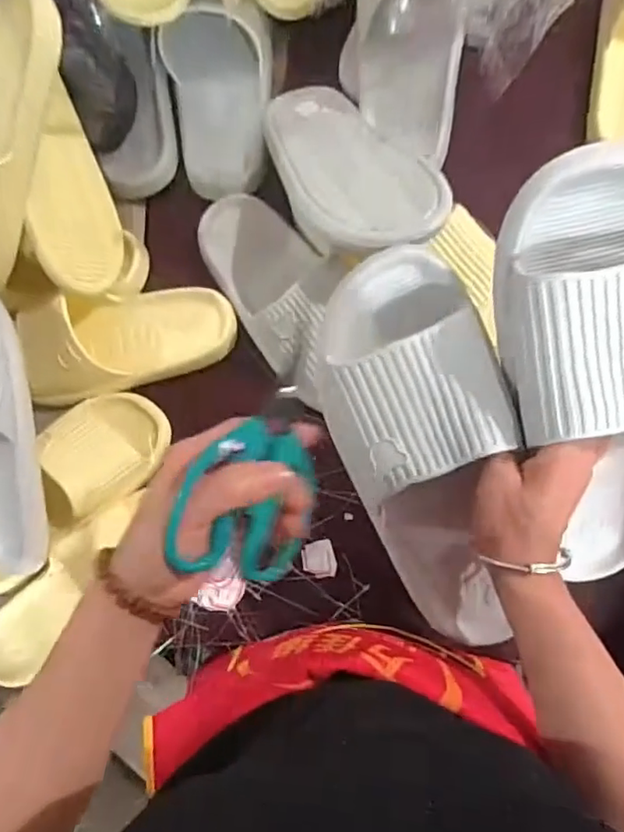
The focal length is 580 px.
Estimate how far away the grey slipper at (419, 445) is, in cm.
38.9
